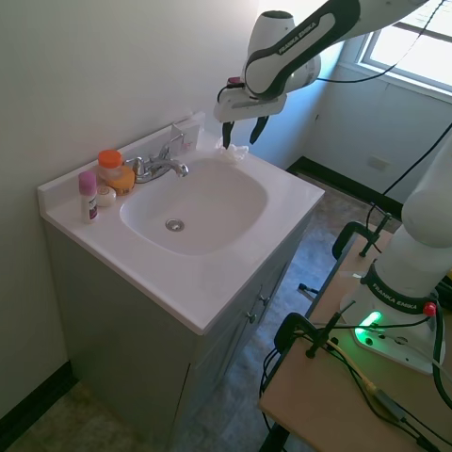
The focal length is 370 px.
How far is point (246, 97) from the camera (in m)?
0.911
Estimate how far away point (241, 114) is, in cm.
94.7
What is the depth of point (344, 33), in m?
0.626
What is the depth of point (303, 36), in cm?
65.9
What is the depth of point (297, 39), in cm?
66.8
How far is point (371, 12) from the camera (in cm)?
59.7
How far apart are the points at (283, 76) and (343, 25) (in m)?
0.134
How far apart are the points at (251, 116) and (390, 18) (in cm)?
40.2
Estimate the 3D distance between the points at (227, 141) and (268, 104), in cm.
14.3
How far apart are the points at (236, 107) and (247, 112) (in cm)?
4.0
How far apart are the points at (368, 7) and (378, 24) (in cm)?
3.7
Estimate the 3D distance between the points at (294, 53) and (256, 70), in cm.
8.3
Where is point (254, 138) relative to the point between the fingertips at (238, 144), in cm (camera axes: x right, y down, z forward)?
4.5, -1.5, -0.6
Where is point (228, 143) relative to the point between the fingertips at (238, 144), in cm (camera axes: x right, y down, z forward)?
-3.4, 0.6, -3.8
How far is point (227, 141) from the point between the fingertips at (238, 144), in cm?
5.8
